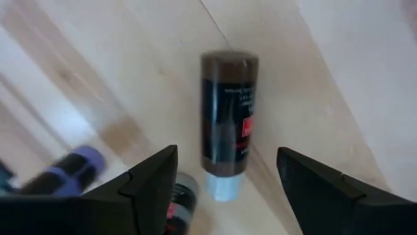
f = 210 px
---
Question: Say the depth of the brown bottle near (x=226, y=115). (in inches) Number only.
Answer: 5

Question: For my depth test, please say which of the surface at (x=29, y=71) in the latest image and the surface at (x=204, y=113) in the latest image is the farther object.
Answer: surface at (x=29, y=71) in the latest image

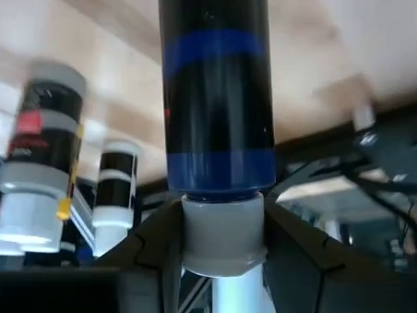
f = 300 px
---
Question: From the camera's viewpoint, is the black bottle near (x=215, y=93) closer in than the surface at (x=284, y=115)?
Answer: yes

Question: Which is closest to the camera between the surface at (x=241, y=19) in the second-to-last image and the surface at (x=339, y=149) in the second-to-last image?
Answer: surface at (x=241, y=19) in the second-to-last image

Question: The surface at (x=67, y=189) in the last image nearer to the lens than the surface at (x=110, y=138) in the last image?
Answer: yes

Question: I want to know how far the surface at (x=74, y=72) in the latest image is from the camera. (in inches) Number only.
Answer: 7

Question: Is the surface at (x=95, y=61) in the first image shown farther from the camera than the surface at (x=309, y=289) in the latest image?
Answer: yes

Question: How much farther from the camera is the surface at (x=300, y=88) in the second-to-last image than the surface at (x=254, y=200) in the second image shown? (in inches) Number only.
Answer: 2

